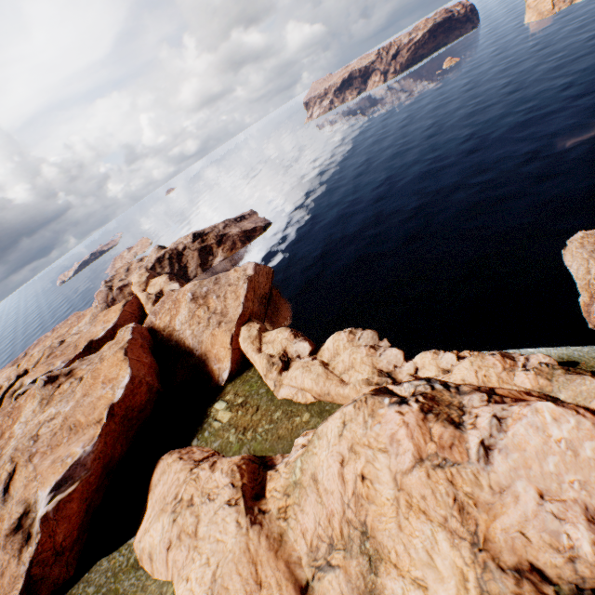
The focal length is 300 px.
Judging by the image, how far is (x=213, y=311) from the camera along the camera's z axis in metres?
52.1

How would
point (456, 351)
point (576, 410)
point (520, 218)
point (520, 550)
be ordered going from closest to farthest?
1. point (520, 550)
2. point (576, 410)
3. point (456, 351)
4. point (520, 218)

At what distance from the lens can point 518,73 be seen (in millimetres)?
78875

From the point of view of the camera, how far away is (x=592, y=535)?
14391 mm

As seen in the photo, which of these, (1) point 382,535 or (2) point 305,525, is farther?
(2) point 305,525

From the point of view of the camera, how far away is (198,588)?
1897 centimetres

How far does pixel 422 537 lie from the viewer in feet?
53.4

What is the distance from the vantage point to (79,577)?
25.4m

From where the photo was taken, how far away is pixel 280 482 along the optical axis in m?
23.3

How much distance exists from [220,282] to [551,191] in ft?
175

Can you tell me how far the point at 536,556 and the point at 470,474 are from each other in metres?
3.94

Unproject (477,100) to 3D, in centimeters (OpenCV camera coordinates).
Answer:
(4777, -5221, 7900)

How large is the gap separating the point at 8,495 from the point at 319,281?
47.6 metres

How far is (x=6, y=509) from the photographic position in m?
31.4

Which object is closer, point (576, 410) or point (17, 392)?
point (576, 410)

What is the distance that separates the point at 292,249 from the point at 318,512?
54.5 meters

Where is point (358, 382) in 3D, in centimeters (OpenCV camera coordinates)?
(609, 851, 2977)

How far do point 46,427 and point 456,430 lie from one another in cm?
4756

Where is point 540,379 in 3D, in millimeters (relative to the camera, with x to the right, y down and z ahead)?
(18221, 6166, 22297)

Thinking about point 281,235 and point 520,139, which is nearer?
point 520,139

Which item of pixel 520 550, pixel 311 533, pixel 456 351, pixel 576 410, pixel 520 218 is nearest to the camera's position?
pixel 520 550

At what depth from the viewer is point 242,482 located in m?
23.7

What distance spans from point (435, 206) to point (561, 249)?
22169 millimetres
